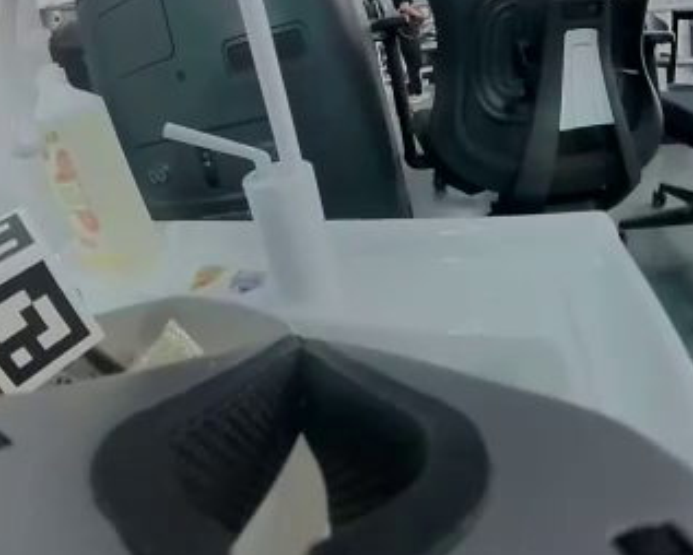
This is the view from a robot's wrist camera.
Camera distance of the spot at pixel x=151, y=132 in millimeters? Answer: 467
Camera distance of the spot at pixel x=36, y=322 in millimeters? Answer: 136
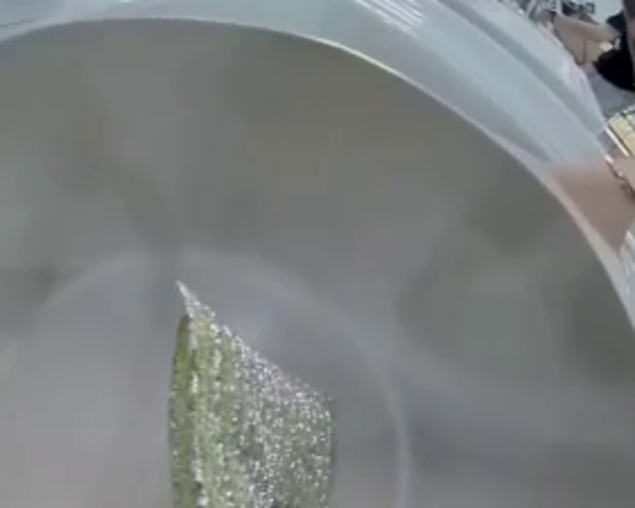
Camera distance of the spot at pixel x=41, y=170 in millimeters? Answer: 121
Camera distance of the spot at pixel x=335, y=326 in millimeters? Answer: 167
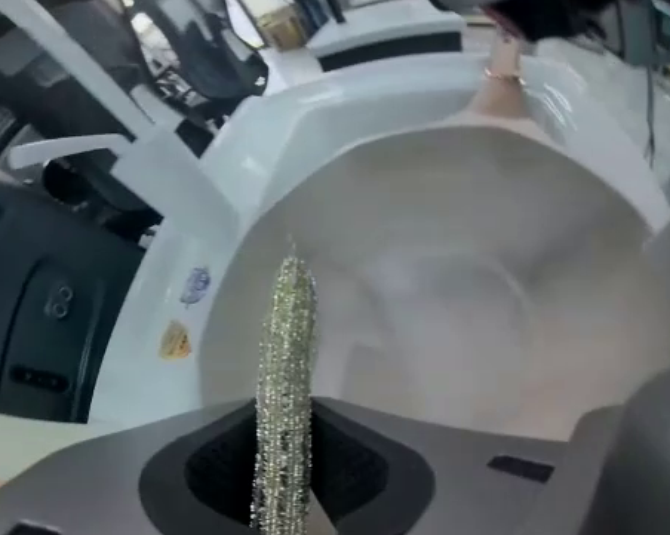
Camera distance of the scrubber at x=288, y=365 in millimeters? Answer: 75
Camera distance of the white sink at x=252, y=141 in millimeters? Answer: 267
